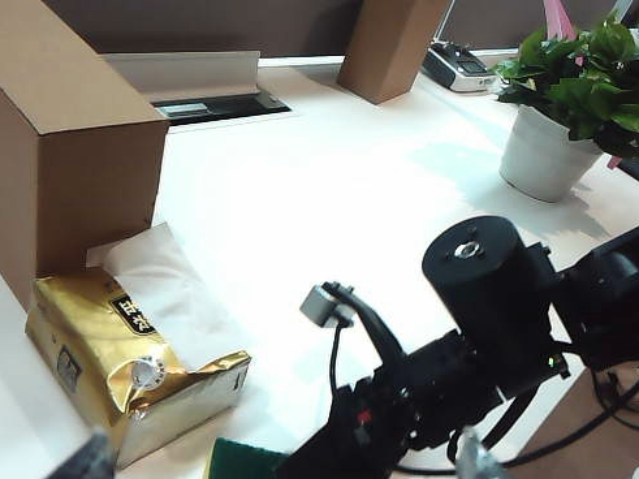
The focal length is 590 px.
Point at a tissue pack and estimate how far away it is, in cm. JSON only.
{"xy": [120, 374], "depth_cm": 38.1}
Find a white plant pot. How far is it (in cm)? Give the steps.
Position in the image: (543, 163)
Edges: (509, 139), (578, 179)
Span in pixels = √((578 − 509)² + (179 − 139)²) = 80 px
Physical span ≈ 12.6 cm
Distance = focal length × physical span ÷ span in pixels = 590 × 12.6 ÷ 80 = 92.9 cm
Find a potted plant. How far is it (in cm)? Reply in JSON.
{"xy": [592, 95], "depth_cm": 82.8}
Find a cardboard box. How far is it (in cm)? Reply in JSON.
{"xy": [46, 143], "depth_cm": 36.8}
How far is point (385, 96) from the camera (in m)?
1.112
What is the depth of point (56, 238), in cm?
42.0
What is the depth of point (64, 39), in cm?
47.2
